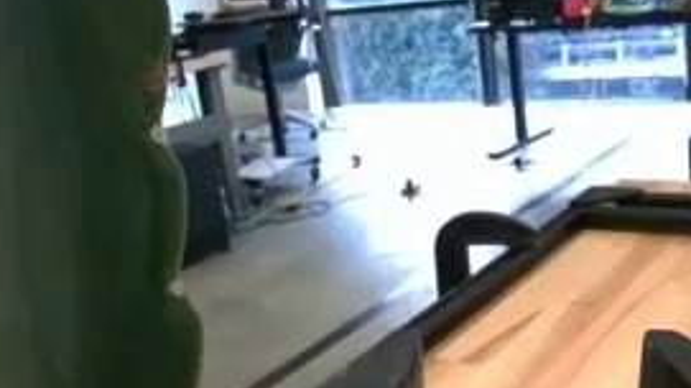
What depth would a depth sensor at the camera report for the spot at pixel x=184, y=93? Use a full sentence.
Answer: The image puts the spot at pixel x=184, y=93 at a depth of 4.25 meters.
Work out how far the spot at pixel x=615, y=47 is from the camera's viewpoint. Use a full sentence.
Answer: The spot at pixel x=615, y=47 lies at roughly 4.75 meters from the camera.
How far back from the lens is the spot at pixel x=65, y=200? Use a full sentence.
Answer: The spot at pixel x=65, y=200 lies at roughly 0.14 meters from the camera.
Please report the distance between the lens and the spot at pixel x=574, y=54. Use a full sentence.
Answer: The z-distance from the camera to the spot at pixel x=574, y=54 is 4.89 meters.
I'm trying to figure out if the spot at pixel x=210, y=82 or the spot at pixel x=483, y=248 is closer to the camera. Which? Use a full sentence.
Answer: Of the spot at pixel x=210, y=82 and the spot at pixel x=483, y=248, nearest the camera position is the spot at pixel x=483, y=248.
